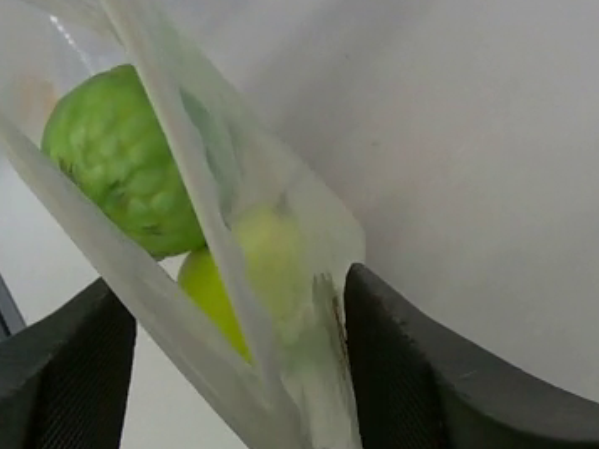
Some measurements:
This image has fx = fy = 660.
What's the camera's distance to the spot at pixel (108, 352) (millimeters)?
111 millimeters
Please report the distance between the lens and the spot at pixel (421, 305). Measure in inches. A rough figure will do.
13 inches
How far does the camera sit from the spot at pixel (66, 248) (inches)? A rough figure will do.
18 inches
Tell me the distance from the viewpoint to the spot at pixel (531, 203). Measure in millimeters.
342 millimeters
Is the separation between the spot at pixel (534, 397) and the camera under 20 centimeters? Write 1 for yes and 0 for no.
1
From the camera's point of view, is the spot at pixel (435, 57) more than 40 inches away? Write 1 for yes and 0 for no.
0
